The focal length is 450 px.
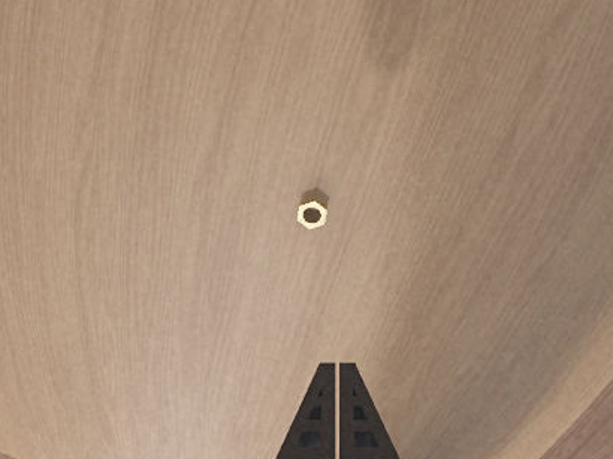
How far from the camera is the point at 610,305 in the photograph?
0.770 feet

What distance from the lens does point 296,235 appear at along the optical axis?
22.4 cm

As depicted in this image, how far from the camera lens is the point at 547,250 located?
21.9 centimetres

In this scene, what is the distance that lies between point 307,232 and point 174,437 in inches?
8.31

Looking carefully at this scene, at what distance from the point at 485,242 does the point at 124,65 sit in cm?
19.4

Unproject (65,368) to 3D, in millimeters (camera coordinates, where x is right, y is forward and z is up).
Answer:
(-177, 287, -96)

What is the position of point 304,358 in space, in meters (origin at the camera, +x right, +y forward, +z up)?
(-0.002, 0.265, -0.077)

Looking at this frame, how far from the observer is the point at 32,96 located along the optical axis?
0.636 ft

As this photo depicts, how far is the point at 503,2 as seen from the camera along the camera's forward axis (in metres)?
0.16

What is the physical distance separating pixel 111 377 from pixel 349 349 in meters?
0.17

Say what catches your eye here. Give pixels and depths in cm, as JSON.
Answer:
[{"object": "nut", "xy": [308, 219], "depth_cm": 21.6}]

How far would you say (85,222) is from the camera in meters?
0.23

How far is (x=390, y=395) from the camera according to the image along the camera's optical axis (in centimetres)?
27.9

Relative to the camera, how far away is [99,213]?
224 millimetres
